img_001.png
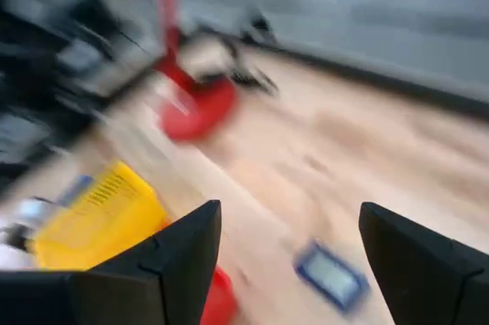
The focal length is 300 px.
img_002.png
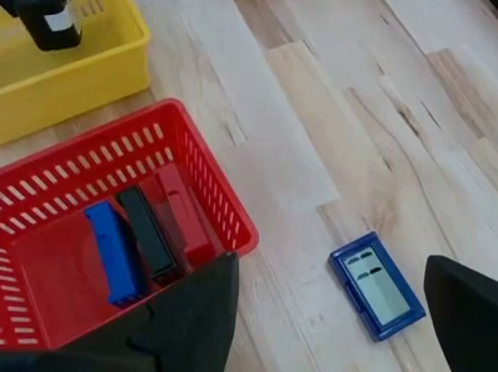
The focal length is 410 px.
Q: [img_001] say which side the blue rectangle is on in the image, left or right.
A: right
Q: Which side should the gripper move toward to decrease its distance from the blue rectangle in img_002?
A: right
